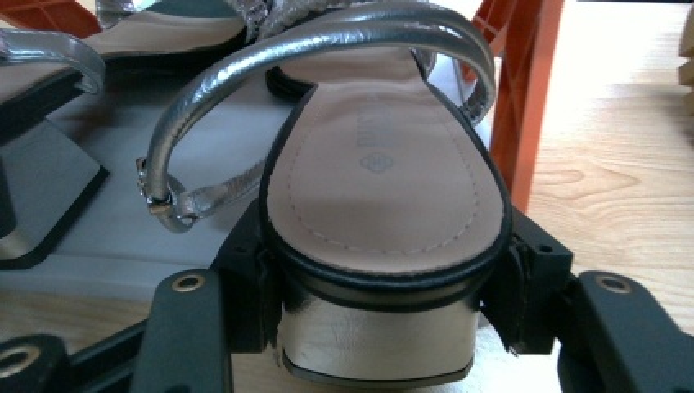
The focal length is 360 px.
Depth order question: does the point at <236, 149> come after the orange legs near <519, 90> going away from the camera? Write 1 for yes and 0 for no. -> 1
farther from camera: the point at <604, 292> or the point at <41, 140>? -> point at <41, 140>
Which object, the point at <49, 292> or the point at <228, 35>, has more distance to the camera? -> point at <228, 35>
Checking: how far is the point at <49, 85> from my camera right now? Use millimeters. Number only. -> 122
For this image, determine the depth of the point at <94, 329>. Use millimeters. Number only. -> 124
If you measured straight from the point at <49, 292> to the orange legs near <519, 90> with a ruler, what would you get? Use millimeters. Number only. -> 189
